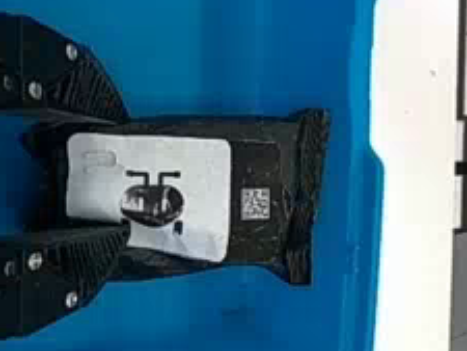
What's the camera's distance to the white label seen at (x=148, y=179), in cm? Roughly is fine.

~18 cm

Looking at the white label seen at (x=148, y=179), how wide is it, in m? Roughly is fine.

~0.05 m

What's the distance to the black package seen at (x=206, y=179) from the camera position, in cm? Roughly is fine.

~19 cm

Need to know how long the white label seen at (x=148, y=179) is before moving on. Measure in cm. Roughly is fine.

~6 cm

